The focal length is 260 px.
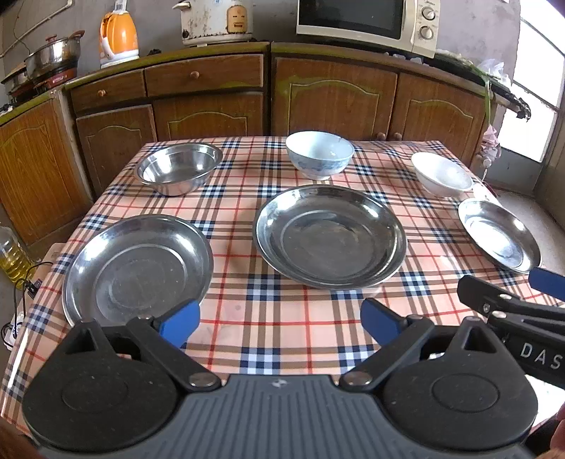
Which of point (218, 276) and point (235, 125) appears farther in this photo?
point (235, 125)

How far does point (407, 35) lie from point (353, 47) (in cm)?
19.1

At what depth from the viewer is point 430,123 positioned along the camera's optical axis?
709 mm

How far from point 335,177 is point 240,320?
1.139ft

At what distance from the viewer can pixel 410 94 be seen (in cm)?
65.7

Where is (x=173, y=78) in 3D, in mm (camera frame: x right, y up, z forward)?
(-327, 491, 637)

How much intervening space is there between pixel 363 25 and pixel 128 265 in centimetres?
88.2

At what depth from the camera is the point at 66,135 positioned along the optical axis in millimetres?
719

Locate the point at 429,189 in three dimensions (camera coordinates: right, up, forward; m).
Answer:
(0.312, 0.110, 0.486)

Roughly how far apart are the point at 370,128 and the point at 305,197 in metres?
0.503

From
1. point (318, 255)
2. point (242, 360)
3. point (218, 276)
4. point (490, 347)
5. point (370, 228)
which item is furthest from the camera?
point (370, 228)

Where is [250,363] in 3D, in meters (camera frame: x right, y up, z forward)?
(-0.031, -0.124, 0.246)

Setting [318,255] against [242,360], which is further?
[318,255]

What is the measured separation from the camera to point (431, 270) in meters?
0.338

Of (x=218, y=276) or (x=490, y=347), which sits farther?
(x=218, y=276)

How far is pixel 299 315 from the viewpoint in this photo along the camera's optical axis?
11.42 inches

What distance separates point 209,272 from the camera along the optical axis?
30.1cm

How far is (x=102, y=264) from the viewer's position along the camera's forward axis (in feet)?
1.042

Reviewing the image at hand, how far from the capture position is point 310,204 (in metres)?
0.417

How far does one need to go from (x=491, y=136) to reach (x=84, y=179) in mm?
1796

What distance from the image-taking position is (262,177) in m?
0.497

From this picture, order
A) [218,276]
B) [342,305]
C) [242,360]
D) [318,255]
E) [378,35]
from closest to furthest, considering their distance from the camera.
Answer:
[242,360]
[342,305]
[218,276]
[318,255]
[378,35]

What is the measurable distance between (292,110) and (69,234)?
108.9cm
